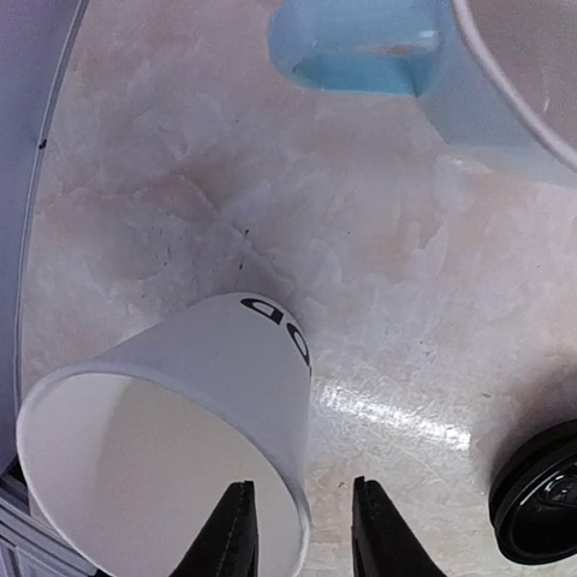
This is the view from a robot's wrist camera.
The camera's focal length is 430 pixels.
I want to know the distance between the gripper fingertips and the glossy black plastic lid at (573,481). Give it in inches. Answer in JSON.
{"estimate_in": 6.8}

